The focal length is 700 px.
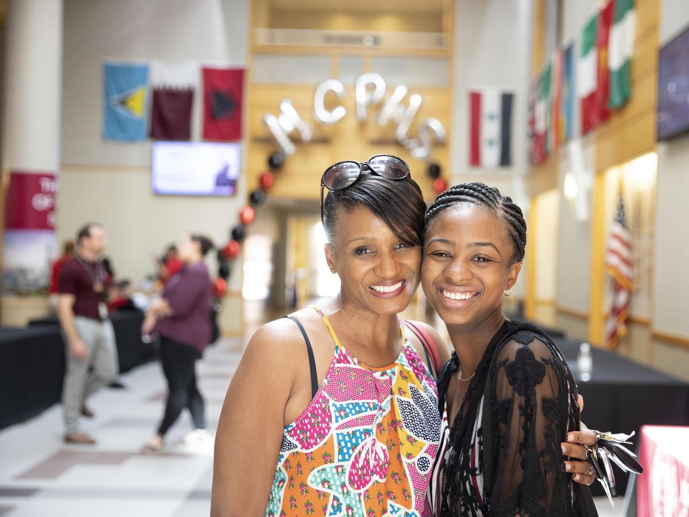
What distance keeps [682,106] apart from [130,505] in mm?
6261

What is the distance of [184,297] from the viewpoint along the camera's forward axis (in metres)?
5.86

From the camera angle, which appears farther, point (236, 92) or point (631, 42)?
point (236, 92)

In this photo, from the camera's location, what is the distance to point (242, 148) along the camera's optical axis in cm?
1576

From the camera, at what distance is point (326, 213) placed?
1738 mm

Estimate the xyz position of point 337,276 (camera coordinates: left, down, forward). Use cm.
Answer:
(2, 5, 181)

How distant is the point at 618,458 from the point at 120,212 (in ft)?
50.6

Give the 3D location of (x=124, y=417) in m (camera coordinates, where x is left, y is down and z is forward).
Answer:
(2.32, 1.68, 7.33)

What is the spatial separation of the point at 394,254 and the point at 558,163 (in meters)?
12.5

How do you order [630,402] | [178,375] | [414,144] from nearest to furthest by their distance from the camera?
[630,402] → [178,375] → [414,144]

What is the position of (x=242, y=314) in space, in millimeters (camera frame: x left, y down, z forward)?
(2322, 1276, 15852)

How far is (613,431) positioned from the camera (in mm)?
4781

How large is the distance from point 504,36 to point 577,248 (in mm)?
6345

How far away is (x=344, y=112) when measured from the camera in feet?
50.6

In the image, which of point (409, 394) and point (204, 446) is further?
point (204, 446)

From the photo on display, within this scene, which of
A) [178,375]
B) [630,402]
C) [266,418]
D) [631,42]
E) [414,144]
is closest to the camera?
[266,418]

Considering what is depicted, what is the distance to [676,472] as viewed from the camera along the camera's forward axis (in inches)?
90.0

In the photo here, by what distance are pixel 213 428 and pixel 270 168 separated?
9.59 m

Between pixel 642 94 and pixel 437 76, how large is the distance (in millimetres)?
7533

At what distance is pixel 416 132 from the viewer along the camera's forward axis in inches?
620

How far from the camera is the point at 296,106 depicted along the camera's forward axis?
51.6 feet

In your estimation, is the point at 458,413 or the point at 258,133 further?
the point at 258,133

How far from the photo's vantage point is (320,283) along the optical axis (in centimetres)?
2858
